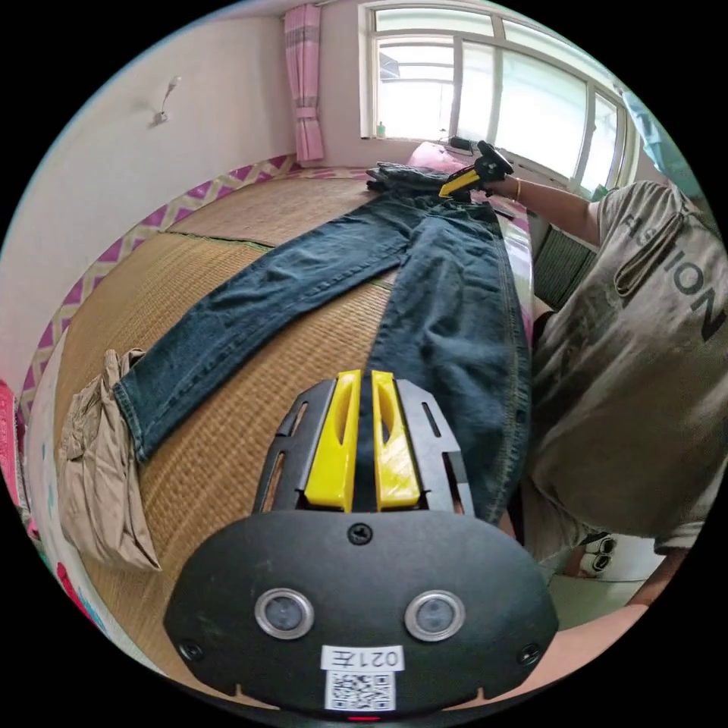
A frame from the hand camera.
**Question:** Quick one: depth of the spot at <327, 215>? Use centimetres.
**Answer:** Its depth is about 80.1 cm.

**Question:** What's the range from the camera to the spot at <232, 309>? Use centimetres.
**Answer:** The depth is 44.9 cm.

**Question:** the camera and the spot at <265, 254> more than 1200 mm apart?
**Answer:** no

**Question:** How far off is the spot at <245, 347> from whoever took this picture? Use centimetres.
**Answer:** Somewhere near 39.4 cm.

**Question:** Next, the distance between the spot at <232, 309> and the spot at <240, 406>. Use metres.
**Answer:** That's roughly 0.257 m.

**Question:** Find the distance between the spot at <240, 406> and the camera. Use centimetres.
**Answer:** Around 34.5 cm.

